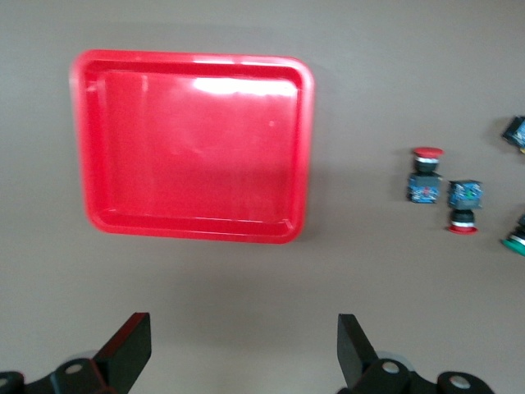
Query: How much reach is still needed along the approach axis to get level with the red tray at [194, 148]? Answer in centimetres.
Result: About 32.7 cm
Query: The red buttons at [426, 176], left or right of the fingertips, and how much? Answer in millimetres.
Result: Right: 239 mm
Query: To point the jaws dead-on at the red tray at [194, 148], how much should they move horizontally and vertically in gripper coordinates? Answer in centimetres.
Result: Left: 9.8 cm / up: 11.3 cm
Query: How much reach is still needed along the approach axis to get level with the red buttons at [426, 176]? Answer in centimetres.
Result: About 29.1 cm
